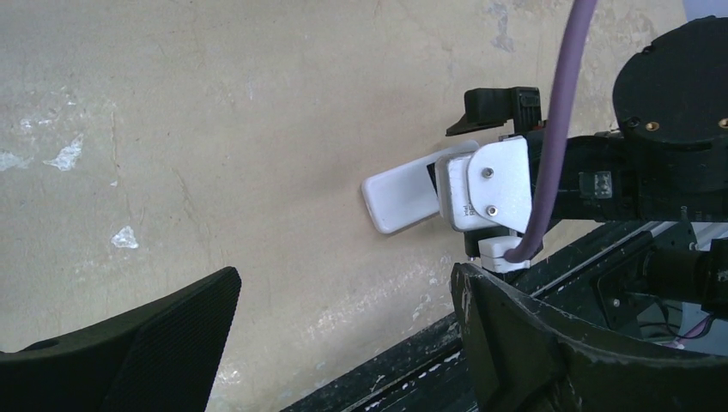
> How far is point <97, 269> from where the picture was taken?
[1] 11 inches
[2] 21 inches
[1] 11 inches
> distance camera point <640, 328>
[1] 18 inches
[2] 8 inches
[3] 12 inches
[1] 18 inches
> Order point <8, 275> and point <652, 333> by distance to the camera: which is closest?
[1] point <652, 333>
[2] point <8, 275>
[2] point <8, 275>
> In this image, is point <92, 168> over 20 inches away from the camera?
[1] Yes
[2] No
[2] No
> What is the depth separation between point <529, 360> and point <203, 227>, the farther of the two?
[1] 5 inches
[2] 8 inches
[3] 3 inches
[2] 8 inches
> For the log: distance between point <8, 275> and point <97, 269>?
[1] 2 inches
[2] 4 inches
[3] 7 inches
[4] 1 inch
[1] 2 inches
